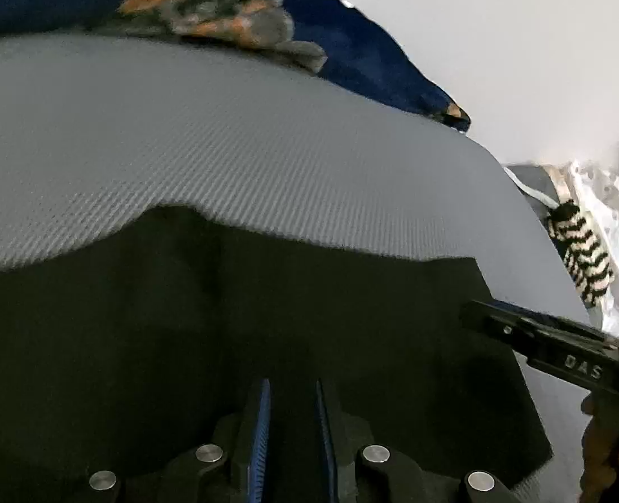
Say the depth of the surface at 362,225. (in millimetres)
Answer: I'd say 283 mm.
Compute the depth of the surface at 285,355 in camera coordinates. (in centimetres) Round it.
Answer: I'd estimate 18 cm.
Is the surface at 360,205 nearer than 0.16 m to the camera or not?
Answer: no
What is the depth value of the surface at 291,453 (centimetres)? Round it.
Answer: The camera is 14 cm from the surface at 291,453.
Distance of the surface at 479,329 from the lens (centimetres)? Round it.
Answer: Somewhere near 20 cm.
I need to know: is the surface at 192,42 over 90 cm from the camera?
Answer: no
